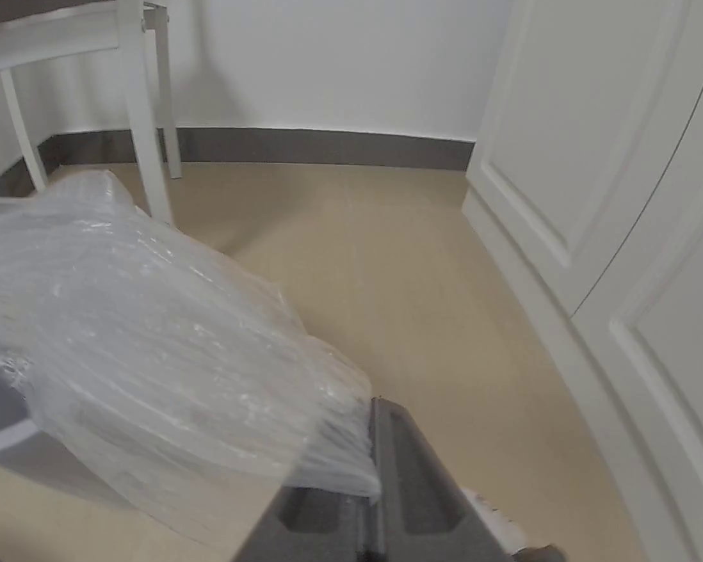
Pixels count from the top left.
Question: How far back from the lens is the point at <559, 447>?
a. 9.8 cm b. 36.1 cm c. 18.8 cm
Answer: b

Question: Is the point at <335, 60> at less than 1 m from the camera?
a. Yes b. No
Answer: a

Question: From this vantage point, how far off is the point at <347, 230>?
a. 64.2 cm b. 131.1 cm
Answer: a

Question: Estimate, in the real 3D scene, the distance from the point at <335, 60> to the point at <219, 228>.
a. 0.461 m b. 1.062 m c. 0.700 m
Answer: a

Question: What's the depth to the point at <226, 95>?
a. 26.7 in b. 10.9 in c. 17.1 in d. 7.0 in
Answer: a

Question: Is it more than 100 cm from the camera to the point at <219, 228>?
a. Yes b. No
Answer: b

